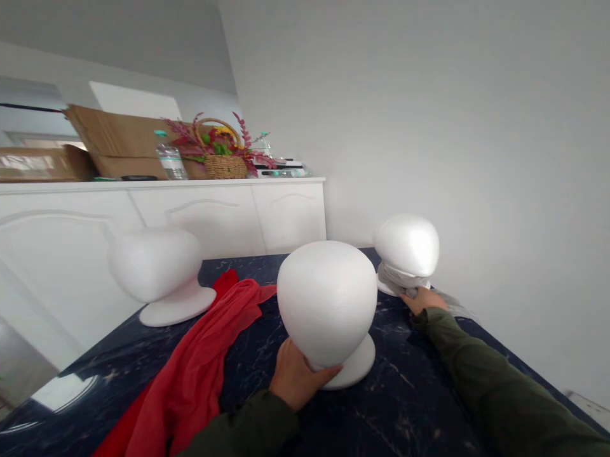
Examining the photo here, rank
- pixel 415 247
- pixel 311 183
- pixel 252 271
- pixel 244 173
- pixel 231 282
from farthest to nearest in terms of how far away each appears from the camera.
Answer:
pixel 311 183
pixel 244 173
pixel 252 271
pixel 231 282
pixel 415 247

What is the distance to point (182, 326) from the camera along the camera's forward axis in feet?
1.683

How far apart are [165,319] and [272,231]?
64.4cm

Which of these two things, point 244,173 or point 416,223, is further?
point 244,173

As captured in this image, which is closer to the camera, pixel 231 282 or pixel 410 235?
pixel 410 235

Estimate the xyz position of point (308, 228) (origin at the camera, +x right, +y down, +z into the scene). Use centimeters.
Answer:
(2.9, 0.0, 117.9)

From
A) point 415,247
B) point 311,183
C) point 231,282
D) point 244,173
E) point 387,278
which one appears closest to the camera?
point 415,247

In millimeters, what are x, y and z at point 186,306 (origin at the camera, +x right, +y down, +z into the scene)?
(-278, 249, 522)

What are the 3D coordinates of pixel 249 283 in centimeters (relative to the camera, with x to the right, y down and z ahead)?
(-15.6, 21.2, 60.4)

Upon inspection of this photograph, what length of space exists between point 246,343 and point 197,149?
90.0 centimetres

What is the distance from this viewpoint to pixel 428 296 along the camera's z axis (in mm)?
418

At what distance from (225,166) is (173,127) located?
0.244m

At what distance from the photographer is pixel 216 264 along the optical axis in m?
0.868

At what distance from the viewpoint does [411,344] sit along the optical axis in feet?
1.175

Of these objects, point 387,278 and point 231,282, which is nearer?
point 387,278

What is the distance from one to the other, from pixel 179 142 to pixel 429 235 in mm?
971

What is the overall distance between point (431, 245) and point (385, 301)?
0.767ft

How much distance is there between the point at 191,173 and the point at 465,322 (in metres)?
1.172

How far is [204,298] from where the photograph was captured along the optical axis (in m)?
0.571

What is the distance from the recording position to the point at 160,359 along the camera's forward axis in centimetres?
42.3

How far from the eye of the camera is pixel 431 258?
1.468 feet

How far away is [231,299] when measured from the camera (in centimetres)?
52.9

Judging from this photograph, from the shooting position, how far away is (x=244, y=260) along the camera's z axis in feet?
2.942
